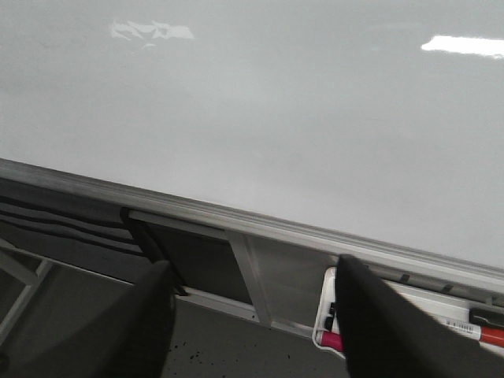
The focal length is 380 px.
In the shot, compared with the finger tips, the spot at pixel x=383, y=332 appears lower.
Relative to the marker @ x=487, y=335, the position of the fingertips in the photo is higher.
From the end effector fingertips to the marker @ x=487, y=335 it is 0.361 meters.
